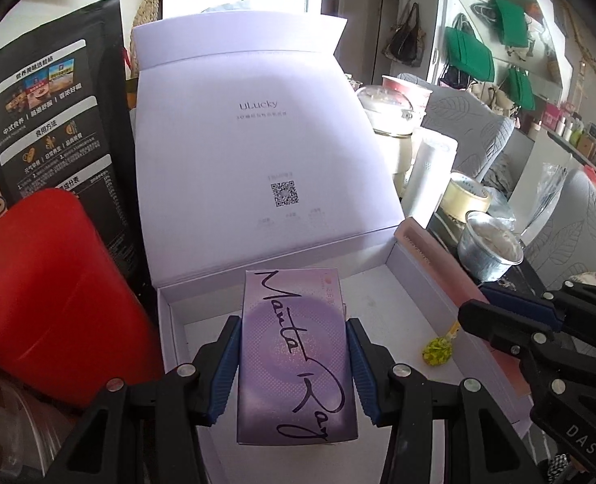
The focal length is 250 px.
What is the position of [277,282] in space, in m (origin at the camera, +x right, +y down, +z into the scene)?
(-0.011, 0.020, 0.125)

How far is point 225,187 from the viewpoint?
0.579 feet

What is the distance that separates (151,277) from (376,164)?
0.21 m

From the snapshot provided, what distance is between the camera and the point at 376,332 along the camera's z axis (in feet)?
0.65

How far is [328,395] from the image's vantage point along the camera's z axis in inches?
3.46

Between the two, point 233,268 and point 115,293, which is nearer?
point 115,293

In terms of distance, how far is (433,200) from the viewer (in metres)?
0.25

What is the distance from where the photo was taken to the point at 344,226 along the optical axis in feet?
0.66

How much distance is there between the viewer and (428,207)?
10.11 inches

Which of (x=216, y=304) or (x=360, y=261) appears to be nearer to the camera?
(x=216, y=304)

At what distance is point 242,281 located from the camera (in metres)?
0.18

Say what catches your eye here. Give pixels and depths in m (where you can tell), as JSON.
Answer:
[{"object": "open white gift box", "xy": [410, 275], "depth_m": 0.224}, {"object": "red canister", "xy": [48, 291]}, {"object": "black food pouch", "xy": [44, 117]}, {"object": "small yellow-green trinket", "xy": [437, 350], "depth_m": 0.168}, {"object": "purple box", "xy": [296, 361], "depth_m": 0.098}]

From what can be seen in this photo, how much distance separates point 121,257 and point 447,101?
771 millimetres

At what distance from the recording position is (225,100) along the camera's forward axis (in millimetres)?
189

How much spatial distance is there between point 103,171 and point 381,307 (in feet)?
0.86

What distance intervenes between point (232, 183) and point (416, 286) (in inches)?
7.40

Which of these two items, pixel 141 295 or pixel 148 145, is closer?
pixel 148 145

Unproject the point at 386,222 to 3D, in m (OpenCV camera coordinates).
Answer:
(0.079, -0.018, 0.215)
